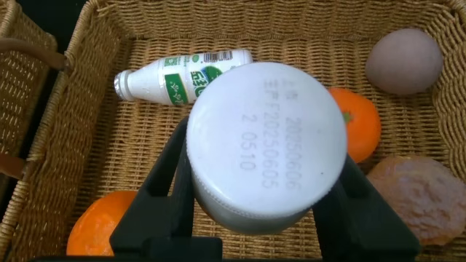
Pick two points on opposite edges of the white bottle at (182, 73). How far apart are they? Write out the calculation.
Real size ≈ 5.0 cm
Opposite edges: (181, 55), (186, 104)
Apparent size = sqrt((186 - 181)^2 + (104 - 55)^2) = 49 px
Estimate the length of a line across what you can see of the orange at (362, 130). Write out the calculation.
Real size ≈ 6.0 cm
Opposite edges: (350, 91), (370, 155)
Apparent size = sqrt((370 - 350)^2 + (155 - 91)^2) = 67 px
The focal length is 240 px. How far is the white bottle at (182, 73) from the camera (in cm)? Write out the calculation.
Distance = focal length * real size / apparent size = 240 * 5.0 / 49 = 24.5 cm
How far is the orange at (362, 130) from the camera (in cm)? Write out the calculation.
Distance = focal length * real size / apparent size = 240 * 6.0 / 67 = 21.5 cm
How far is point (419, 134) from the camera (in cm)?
25.3
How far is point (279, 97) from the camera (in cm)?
8.2
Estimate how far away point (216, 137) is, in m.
0.076
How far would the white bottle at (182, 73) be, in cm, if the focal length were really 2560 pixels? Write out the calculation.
Distance = focal length * real size / apparent size = 2560 * 5.0 / 49 = 261.2 cm
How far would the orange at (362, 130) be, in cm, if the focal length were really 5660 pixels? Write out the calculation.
Distance = focal length * real size / apparent size = 5660 * 6.0 / 67 = 506.9 cm
